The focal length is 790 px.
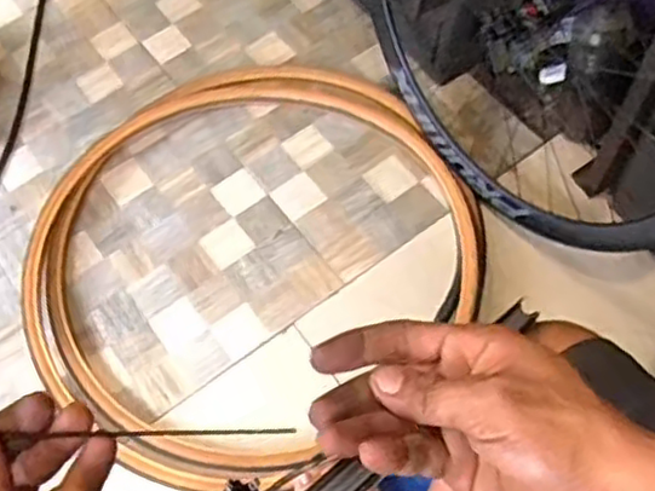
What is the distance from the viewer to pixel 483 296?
1.168 metres

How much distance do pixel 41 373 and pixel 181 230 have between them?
294mm

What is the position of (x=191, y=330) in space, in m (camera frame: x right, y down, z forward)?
(-0.197, 0.124, 1.141)

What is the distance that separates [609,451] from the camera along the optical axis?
0.342m

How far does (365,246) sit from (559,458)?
0.841 meters

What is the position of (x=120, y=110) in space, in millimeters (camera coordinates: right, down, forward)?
(-349, -227, 1318)

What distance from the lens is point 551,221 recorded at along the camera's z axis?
111.5 centimetres

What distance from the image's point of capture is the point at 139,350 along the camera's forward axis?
1127 millimetres

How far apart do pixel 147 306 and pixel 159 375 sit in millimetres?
109

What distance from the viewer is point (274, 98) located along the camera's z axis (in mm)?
1319

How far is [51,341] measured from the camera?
3.679 ft

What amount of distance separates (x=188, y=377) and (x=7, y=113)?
574 millimetres

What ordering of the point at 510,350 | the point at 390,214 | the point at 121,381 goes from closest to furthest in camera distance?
the point at 510,350
the point at 121,381
the point at 390,214

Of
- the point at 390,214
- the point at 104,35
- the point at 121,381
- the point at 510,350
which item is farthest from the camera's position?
the point at 104,35

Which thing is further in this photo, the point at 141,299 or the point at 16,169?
the point at 16,169

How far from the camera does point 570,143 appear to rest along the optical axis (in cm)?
120.5

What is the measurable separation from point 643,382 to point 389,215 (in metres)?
0.632

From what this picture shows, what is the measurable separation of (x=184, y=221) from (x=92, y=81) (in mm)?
335

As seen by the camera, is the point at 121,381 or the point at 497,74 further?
the point at 497,74

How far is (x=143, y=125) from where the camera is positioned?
1.301 m

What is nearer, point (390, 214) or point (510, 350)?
point (510, 350)

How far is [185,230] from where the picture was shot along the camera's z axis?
1.220 metres

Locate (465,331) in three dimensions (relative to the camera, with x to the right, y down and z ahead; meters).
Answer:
(0.067, 0.042, 0.385)
